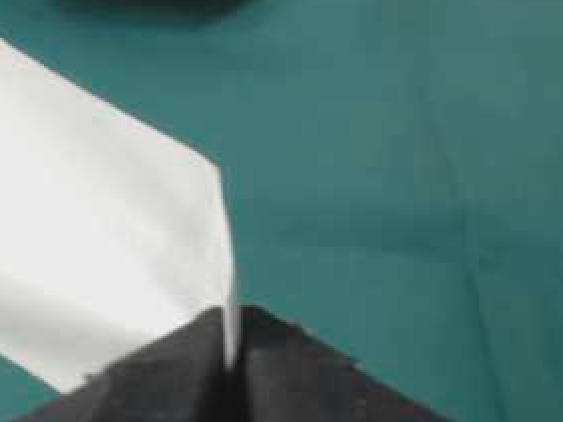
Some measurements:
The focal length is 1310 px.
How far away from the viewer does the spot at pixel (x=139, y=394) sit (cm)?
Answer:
Looks like 11.8 cm.
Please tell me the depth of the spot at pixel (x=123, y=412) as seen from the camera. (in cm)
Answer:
11.2 cm, roughly.
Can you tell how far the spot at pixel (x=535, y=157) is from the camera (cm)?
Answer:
41.2 cm.
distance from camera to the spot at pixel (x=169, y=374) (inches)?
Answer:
Estimated at 5.0 in.
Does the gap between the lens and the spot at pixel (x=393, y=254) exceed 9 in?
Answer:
Yes
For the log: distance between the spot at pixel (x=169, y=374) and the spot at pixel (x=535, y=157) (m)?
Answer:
I get 0.301 m.
